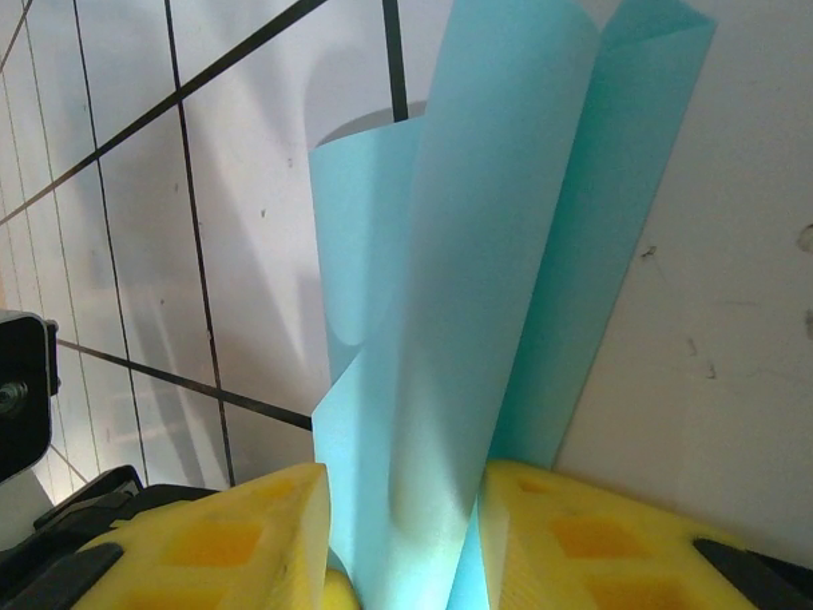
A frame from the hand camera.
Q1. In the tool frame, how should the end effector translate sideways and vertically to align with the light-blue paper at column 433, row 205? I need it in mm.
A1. 5 mm to the right, 49 mm up.

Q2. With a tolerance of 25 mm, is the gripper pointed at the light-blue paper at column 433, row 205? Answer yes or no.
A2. No.

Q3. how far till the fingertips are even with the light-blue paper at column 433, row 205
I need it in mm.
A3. ~10 mm.

